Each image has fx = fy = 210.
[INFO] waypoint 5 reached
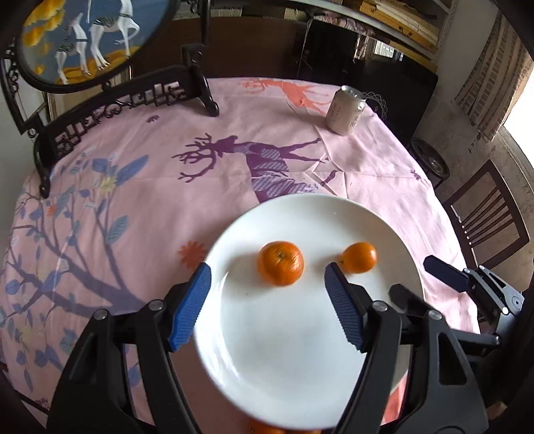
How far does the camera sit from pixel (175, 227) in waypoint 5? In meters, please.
I'd estimate 0.216m.
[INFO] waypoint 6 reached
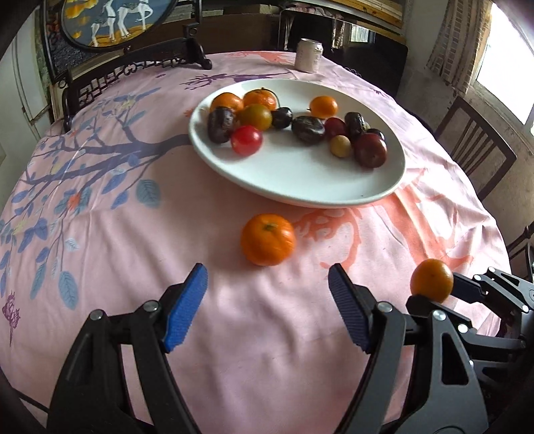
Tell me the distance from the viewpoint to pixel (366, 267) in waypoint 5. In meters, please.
Pixel (366, 267) in waypoint 5 sits about 0.196m away.
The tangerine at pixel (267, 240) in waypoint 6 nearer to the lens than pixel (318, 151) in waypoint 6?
Yes
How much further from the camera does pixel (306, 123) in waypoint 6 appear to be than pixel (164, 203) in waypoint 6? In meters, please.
Pixel (306, 123) in waypoint 6 is farther by 0.044m.
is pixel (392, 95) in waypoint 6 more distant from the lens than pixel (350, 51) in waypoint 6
No
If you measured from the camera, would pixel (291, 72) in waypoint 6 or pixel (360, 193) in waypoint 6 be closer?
Pixel (360, 193) in waypoint 6, by the look of it.
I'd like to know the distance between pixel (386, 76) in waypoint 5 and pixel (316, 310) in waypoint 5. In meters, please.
roughly 2.104m
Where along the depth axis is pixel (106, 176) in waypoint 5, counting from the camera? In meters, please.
0.239m or so.
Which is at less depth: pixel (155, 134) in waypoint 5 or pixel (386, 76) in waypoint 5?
Pixel (155, 134) in waypoint 5 is closer.
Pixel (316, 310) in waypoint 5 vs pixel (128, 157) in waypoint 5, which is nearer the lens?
Closer: pixel (316, 310) in waypoint 5
